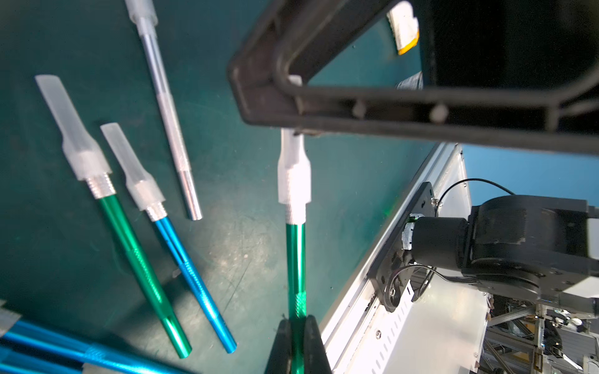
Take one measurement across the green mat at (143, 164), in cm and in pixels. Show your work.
Actual size ≈ 15.0 cm
Opposite edges: (143, 55), (143, 354)
Apparent size = 354 - 55 = 299 px
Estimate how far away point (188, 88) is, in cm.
12.5
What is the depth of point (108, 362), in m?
0.10
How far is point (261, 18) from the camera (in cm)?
5.8
